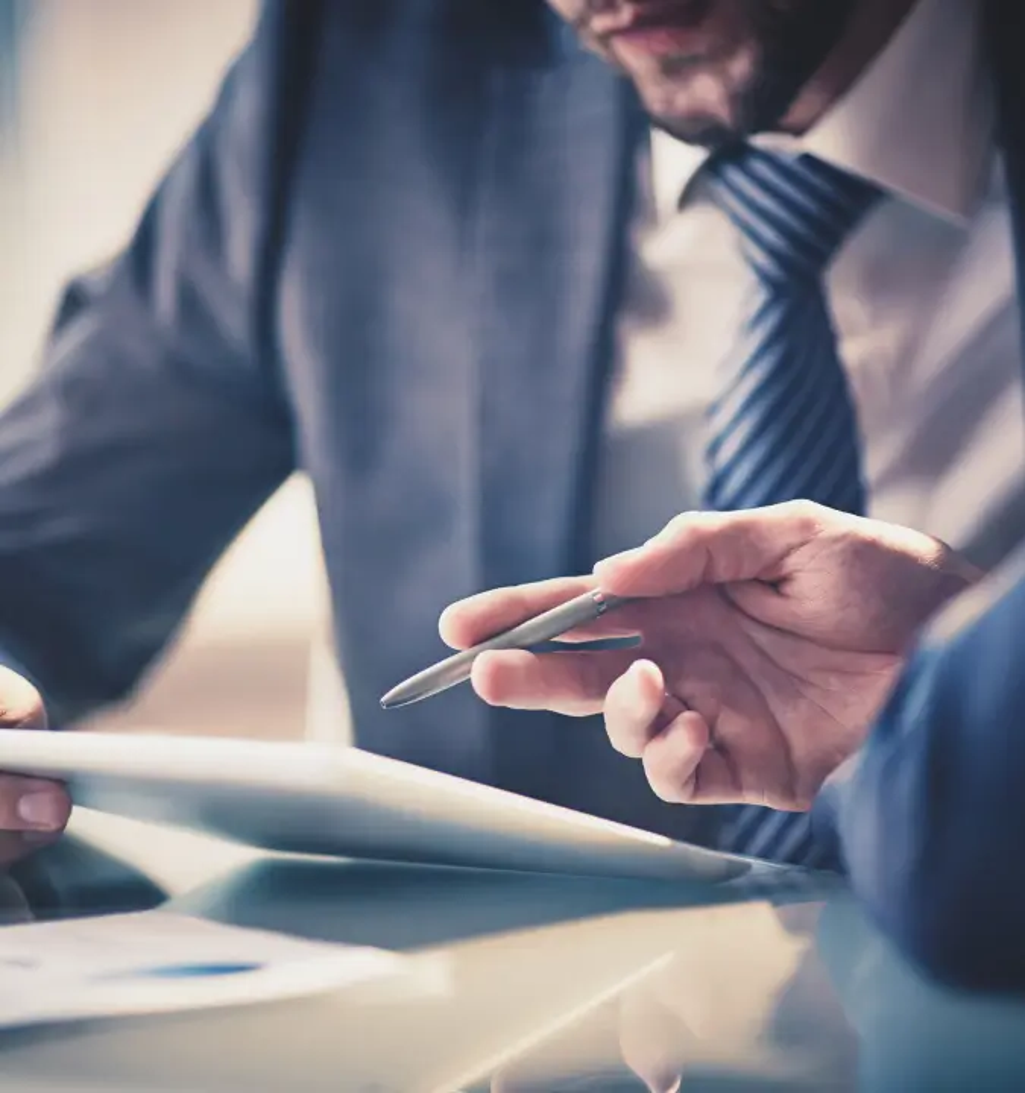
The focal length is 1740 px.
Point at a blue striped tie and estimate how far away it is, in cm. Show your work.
Pixel: (782, 383)
Edge pixels: (770, 856), (788, 158)
Span in the image = √((788 - 770)² + (856 - 158)²) = 698 px
Actual span ≈ 27.5 cm
Distance from the camera = focal length × actual span / span in the image = 1740 × 27.5 / 698 = 68.6 cm
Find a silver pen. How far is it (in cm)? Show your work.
Pixel: (497, 642)
Edge pixels: (381, 703), (621, 597)
Span in the image = √((621 - 381)² + (703 - 597)²) = 262 px
Actual span ≈ 9.1 cm
Distance from the camera = focal length × actual span / span in the image = 1740 × 9.1 / 262 = 60.4 cm
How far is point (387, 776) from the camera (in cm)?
51.9
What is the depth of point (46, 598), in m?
0.787
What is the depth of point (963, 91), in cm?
67.5
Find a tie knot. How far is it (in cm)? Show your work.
Pixel: (787, 208)
Edge pixels: (705, 173), (848, 233)
Span in the image = √((848 - 705)² + (233 - 173)²) = 155 px
Actual span ≈ 6.1 cm
Distance from the camera = focal length × actual span / span in the image = 1740 × 6.1 / 155 = 68.5 cm
